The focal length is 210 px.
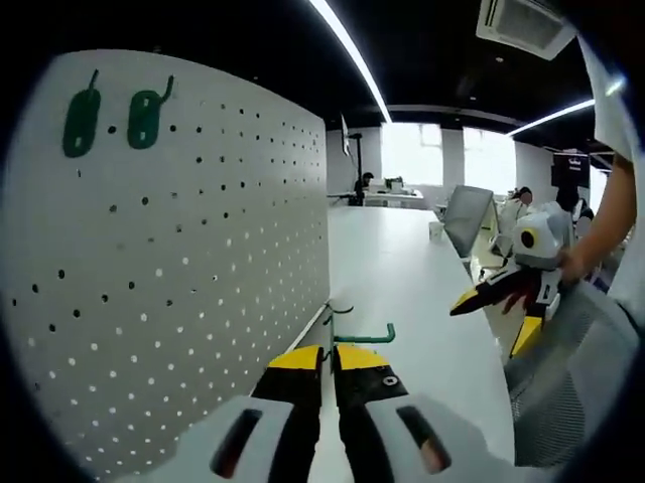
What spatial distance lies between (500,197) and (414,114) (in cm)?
313.3

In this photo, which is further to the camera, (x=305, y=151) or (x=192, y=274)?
(x=305, y=151)

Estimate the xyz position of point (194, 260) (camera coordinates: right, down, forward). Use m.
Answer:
(-0.107, 0.012, 0.151)

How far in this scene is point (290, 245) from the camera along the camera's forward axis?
0.961 ft

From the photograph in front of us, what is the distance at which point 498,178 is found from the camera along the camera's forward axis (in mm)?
4077

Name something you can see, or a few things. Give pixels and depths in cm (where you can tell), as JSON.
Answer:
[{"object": "white pegboard", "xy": [202, 252], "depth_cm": 15.8}, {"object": "green hook", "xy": [371, 340]}]

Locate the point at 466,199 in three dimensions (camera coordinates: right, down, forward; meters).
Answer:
(0.803, -0.264, 1.005)

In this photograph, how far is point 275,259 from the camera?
0.263m

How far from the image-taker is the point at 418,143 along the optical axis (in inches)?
185.37

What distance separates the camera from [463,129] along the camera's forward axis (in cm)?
423.3

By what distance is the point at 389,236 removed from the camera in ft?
3.087

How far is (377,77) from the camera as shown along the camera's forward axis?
289.3 cm

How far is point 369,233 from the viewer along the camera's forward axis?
3.276 feet

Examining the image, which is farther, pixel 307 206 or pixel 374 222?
pixel 374 222

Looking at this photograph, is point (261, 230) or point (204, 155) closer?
point (204, 155)

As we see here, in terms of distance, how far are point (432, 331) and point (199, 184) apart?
0.410m

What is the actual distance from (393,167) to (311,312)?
17.861ft

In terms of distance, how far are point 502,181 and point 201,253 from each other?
21.032 ft
